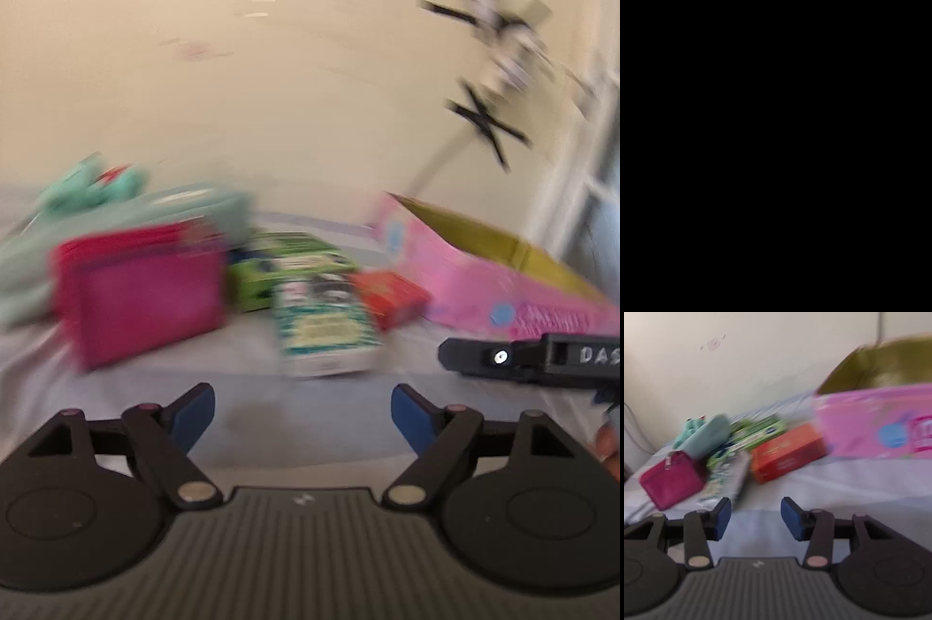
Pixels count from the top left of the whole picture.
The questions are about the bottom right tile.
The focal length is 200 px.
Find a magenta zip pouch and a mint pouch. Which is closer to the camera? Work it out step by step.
Magenta zip pouch: pixel (672, 481), depth ≈ 29.4 cm
Mint pouch: pixel (707, 435), depth ≈ 32.8 cm
Depths: 29.4 < 32.8
Closer to the camera: magenta zip pouch
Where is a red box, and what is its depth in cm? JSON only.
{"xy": [785, 450], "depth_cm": 23.6}
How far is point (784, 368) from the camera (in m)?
0.451
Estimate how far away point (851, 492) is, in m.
0.171
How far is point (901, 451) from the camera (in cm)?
15.0
